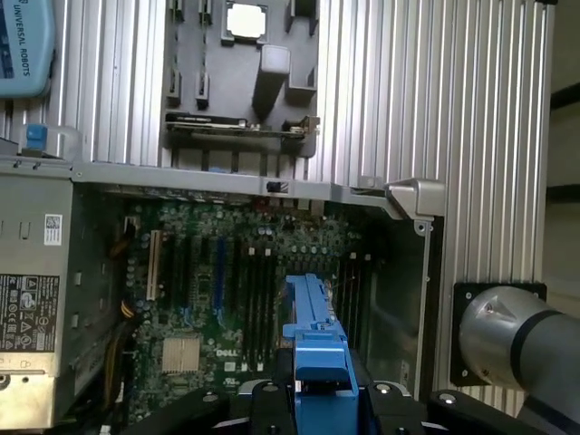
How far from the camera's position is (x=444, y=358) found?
546mm

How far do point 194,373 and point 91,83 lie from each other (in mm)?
394

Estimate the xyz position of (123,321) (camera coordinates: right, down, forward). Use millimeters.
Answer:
(-177, 107, 379)

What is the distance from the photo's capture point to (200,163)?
1.555 ft

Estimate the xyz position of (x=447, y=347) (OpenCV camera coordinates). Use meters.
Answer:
(0.243, 0.194, 0.546)

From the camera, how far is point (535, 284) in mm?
560

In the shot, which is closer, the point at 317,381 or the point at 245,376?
the point at 317,381

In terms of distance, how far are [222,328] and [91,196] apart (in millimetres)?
230

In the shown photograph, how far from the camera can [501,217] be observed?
55.7cm

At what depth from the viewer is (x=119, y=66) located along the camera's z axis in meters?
0.46

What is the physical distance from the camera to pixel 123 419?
0.43 metres

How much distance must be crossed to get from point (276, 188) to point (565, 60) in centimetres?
148.8

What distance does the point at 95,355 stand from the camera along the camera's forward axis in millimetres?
371

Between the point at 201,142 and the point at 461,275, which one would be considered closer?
the point at 201,142

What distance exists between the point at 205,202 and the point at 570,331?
0.47 meters

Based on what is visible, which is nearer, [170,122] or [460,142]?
[170,122]

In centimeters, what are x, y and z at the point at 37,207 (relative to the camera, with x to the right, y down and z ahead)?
(-20.9, -1.2, 29.3)

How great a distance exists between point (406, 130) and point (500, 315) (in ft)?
0.97

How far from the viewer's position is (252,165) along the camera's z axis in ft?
1.59

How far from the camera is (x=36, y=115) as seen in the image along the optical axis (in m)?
0.44

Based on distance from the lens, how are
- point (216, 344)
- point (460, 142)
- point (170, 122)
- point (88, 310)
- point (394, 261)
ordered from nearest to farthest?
point (88, 310), point (170, 122), point (394, 261), point (216, 344), point (460, 142)

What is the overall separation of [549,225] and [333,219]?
129.5 centimetres

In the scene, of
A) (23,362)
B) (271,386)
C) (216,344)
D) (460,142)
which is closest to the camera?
(271,386)
